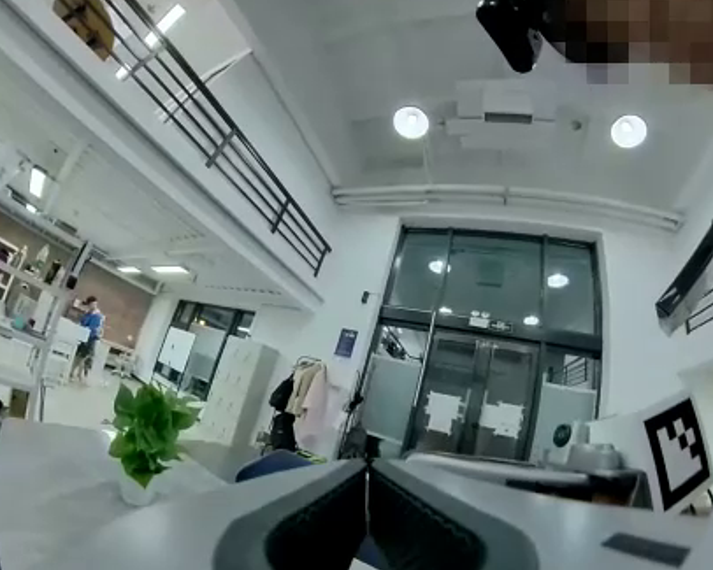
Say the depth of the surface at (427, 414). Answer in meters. About 3.434 meters.
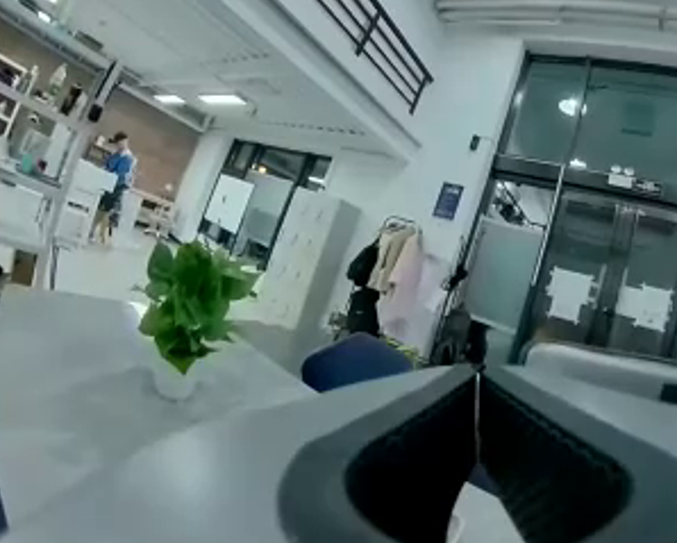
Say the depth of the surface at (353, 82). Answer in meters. About 3.253 meters.
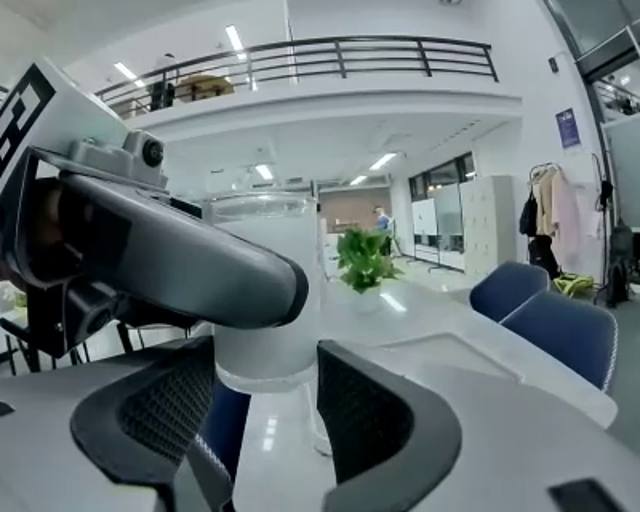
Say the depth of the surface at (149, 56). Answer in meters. About 3.598 meters.
